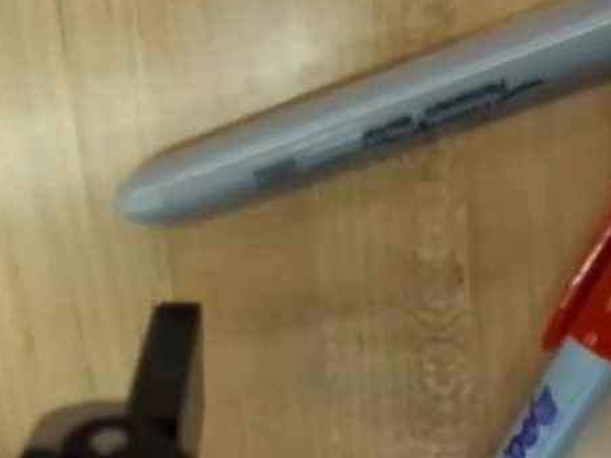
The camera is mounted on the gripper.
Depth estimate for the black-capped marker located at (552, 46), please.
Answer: 5.9 inches
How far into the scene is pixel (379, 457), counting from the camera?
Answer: 7.2 inches
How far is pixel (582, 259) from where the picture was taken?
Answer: 6.6 inches
